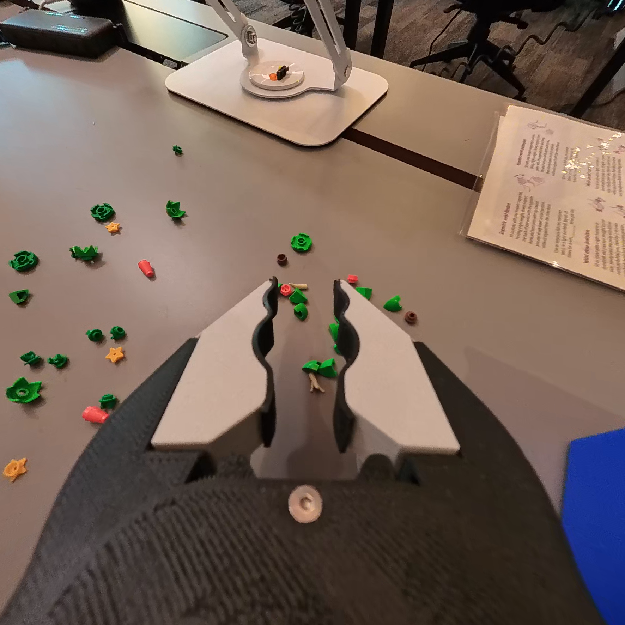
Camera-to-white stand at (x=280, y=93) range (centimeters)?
30.3 cm
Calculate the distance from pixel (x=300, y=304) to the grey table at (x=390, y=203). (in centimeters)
12.7 cm
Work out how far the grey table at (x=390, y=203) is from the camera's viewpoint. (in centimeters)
24.0 cm
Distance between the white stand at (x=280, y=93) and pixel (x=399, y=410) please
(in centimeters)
35.5 cm
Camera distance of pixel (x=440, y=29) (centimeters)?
213.9 cm
